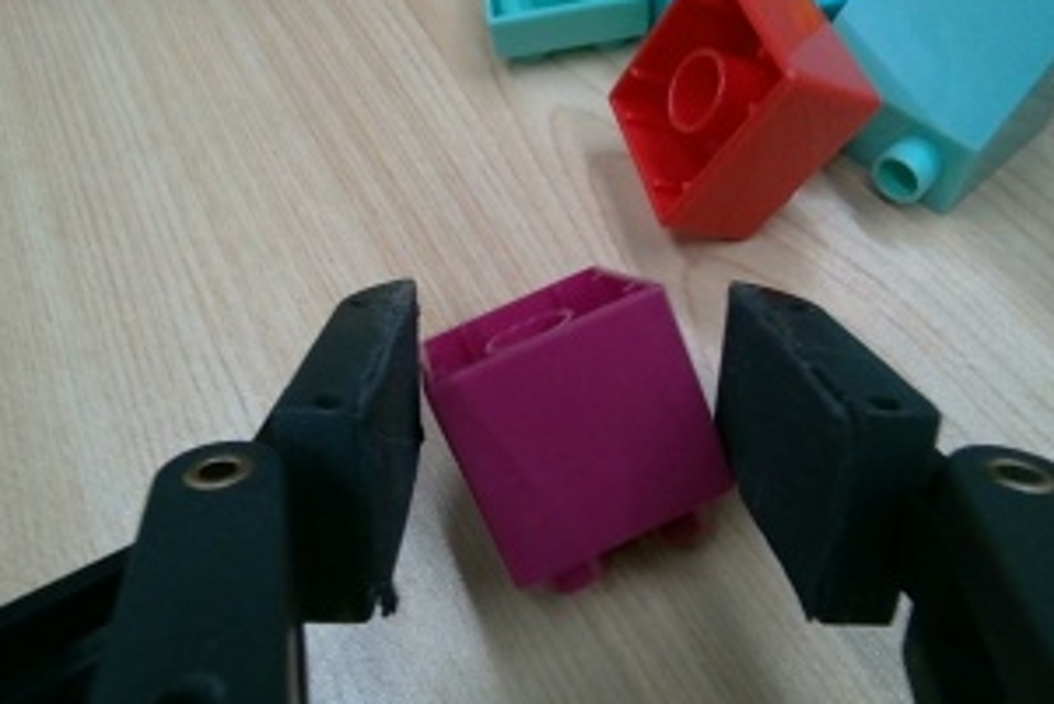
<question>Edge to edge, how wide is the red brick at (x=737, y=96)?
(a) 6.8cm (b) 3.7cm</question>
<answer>b</answer>
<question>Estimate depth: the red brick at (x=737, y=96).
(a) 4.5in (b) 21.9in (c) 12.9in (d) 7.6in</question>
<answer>a</answer>
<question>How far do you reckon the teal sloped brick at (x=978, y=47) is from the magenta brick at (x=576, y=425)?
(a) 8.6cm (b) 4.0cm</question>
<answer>a</answer>
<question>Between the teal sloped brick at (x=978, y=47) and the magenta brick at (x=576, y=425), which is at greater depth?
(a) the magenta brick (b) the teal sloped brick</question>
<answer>b</answer>
